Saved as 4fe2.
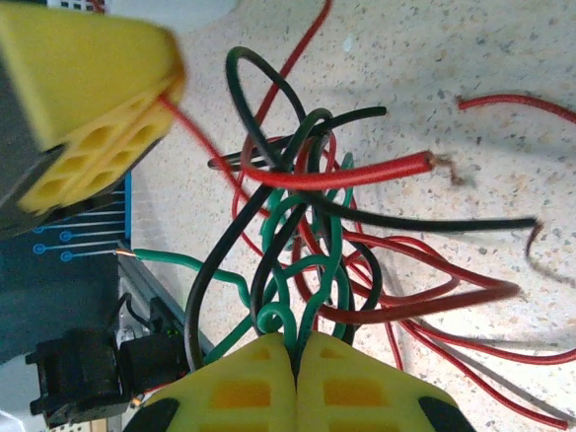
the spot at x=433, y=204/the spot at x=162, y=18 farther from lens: spot at x=162, y=18
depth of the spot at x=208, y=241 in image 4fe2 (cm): 40
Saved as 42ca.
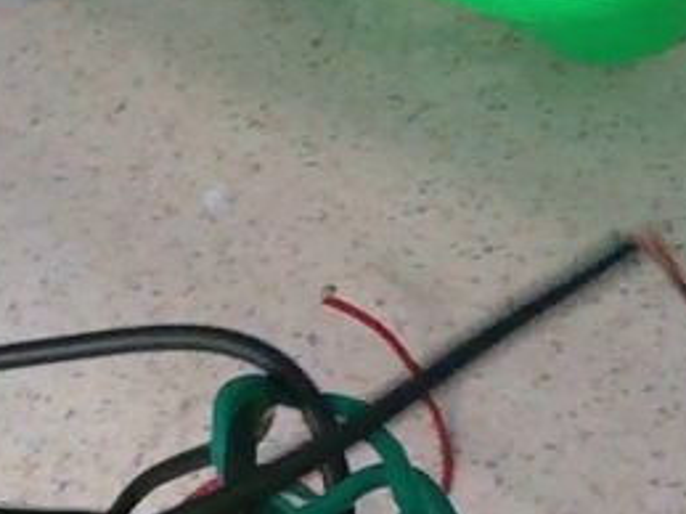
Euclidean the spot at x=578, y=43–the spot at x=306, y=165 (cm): 11
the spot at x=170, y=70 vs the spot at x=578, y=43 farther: spot at x=170, y=70
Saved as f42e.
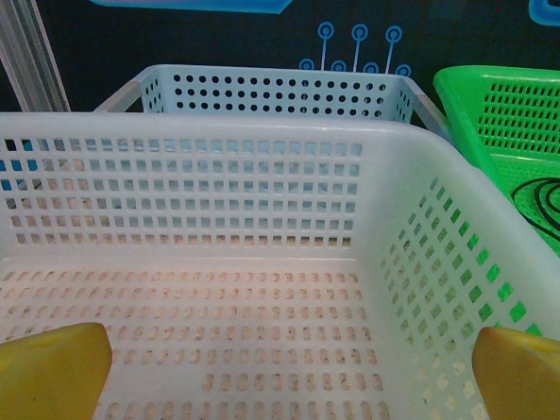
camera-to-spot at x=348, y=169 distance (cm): 26
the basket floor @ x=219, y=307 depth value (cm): 24
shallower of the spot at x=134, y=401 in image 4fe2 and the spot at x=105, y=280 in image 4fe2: spot at x=134, y=401 in image 4fe2
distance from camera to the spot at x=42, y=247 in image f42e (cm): 28
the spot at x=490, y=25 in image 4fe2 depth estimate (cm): 16
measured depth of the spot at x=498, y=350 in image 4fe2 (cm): 16
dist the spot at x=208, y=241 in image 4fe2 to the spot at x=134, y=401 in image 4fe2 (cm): 21
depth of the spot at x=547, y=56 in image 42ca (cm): 36
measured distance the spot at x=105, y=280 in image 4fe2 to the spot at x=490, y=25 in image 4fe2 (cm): 73
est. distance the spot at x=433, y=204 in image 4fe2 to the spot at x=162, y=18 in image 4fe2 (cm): 23
